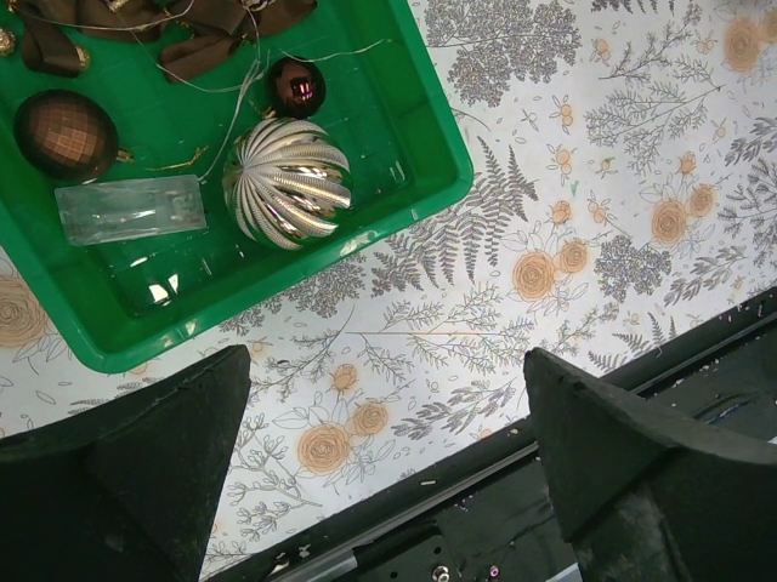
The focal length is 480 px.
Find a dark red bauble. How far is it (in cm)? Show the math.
Position in the image: (298, 85)
Endpoints: (270, 87), (325, 87)
Size in the image = 325 - 270 = 55 px
Physical size ≈ 3.4 cm
Distance = focal length · physical size / size in the image = 480 · 3.4 / 55 = 29.7 cm
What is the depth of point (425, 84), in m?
0.277
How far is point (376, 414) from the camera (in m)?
0.364
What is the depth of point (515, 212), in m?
0.376
